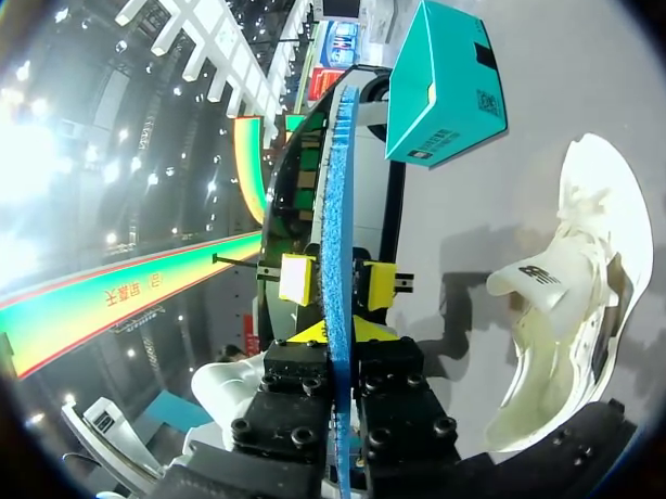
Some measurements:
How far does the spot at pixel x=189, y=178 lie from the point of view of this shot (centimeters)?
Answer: 508.3 cm
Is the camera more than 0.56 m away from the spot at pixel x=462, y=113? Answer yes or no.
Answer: no
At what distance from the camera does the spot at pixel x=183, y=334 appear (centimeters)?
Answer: 520.4 cm
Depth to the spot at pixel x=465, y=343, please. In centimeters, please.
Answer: 35.4 cm
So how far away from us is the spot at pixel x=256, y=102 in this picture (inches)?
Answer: 230.7 in
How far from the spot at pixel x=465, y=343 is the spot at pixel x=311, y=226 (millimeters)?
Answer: 2372 mm
